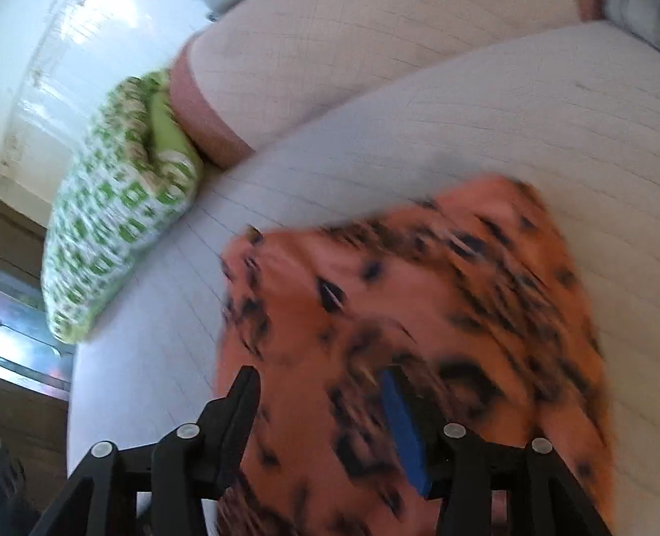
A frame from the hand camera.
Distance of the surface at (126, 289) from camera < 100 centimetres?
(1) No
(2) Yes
(2) Yes

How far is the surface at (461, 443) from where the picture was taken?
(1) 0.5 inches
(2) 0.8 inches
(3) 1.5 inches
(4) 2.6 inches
(4) 2.6 inches

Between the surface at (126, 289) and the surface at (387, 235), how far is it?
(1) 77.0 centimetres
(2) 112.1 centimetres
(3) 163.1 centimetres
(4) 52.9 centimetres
(4) 52.9 centimetres

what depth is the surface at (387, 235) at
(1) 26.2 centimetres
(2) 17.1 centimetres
(2) 17.1 centimetres

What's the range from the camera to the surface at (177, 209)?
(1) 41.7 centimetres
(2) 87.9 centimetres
(1) 41.7 centimetres

